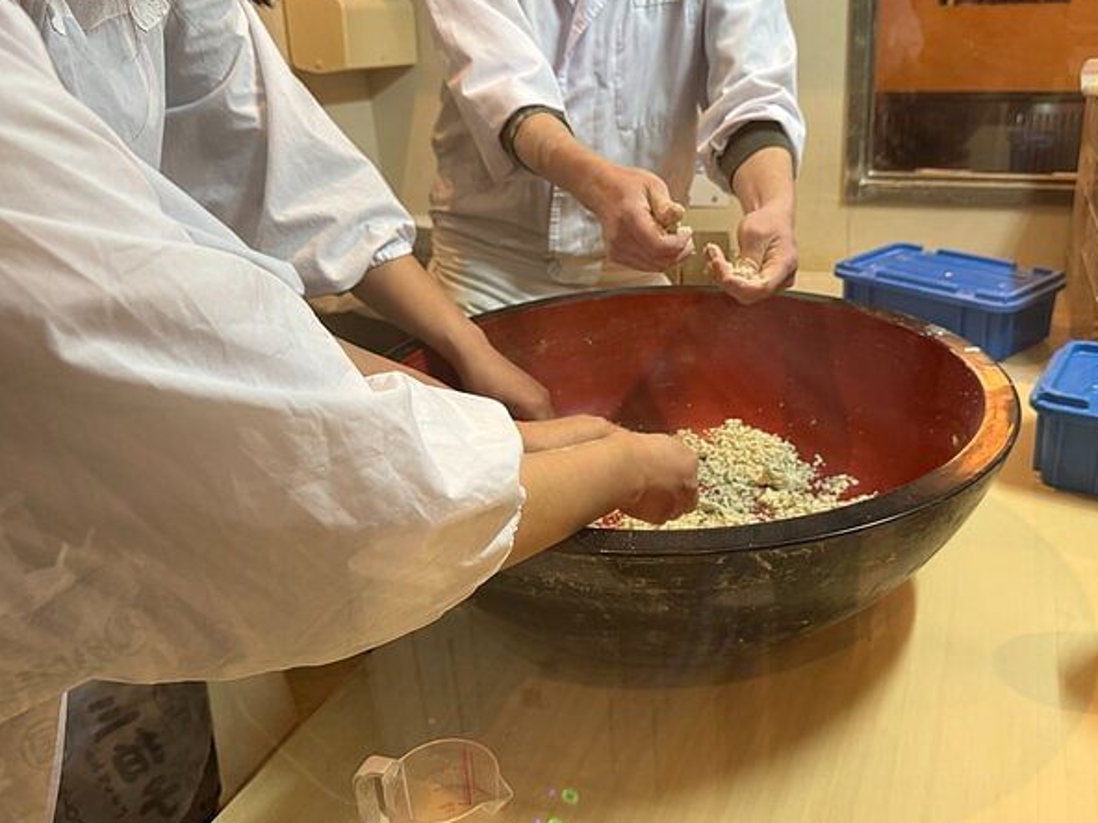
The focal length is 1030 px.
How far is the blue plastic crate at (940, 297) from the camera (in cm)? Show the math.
Opposite edges: (835, 276), (1052, 319)
True span ≈ 27.8 cm
Span in pixels = √((1052 - 835)² + (319 - 276)²) = 221 px
Depth = focal length · true span / span in pixels = 1030 · 27.8 / 221 = 129.6 cm
